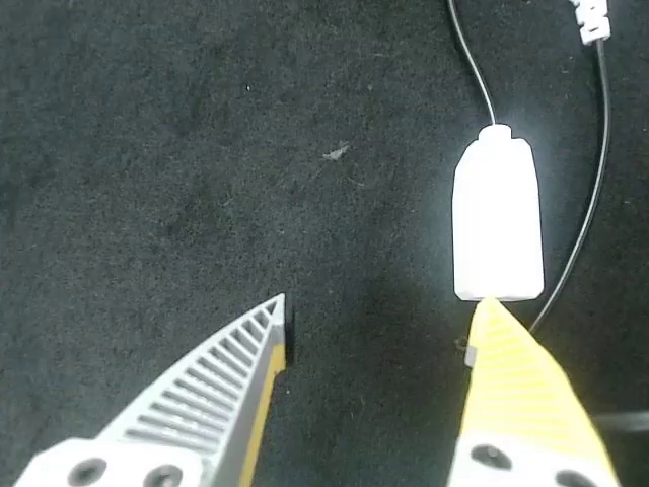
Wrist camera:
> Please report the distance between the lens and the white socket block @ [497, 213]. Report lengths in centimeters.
13.4 centimeters
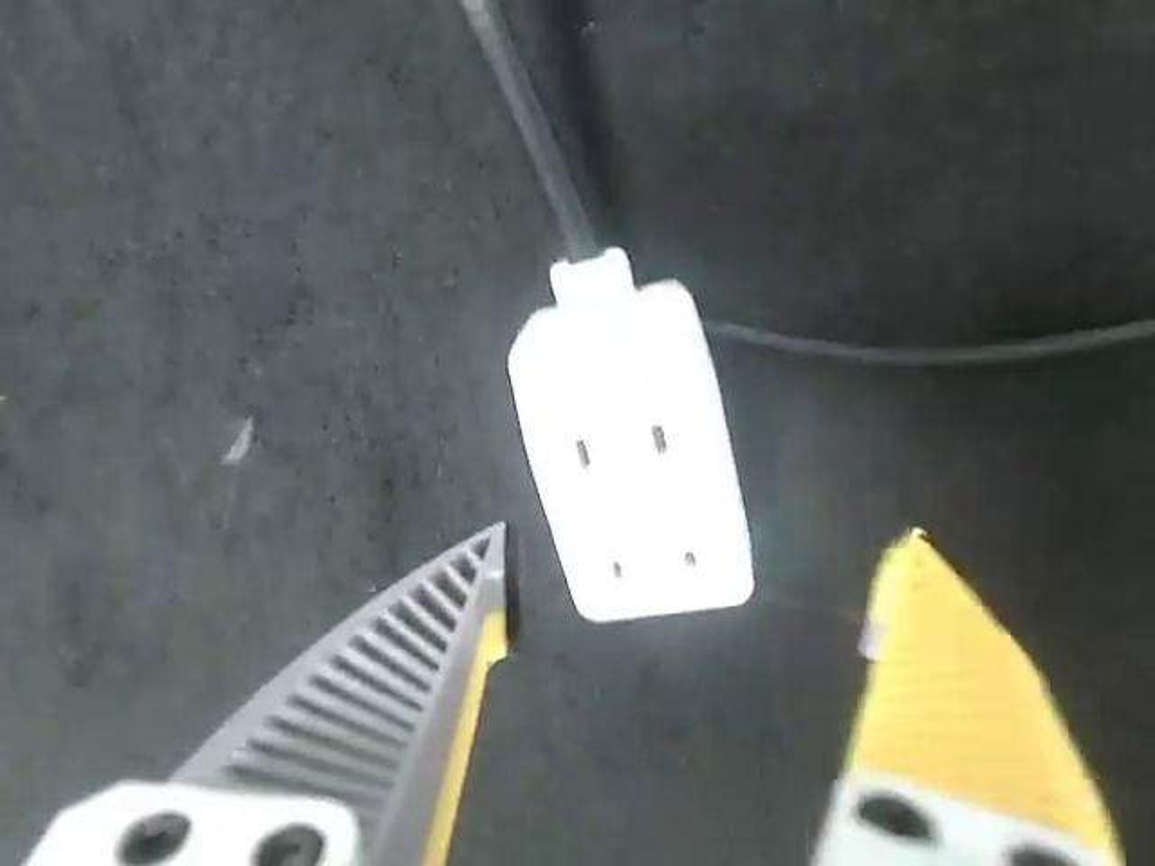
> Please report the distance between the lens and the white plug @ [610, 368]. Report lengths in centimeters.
10.9 centimeters
